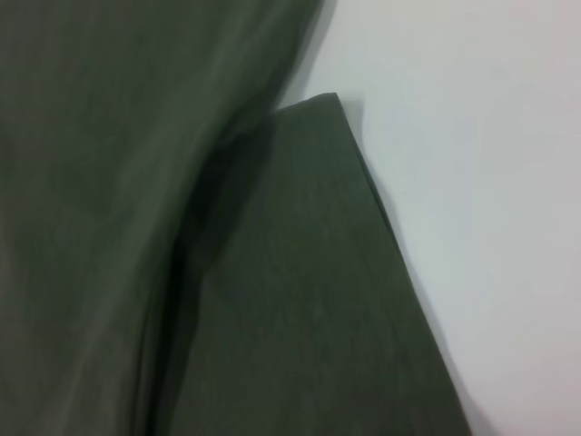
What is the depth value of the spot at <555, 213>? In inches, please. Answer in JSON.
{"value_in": 8.8}
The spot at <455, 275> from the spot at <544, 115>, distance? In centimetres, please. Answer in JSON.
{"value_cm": 8.2}
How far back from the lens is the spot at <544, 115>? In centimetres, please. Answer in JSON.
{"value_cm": 24.0}
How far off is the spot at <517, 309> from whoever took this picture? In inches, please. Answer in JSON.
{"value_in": 8.4}
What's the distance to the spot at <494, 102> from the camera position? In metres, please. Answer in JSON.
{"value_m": 0.248}
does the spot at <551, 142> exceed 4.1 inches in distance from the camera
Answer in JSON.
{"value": true}
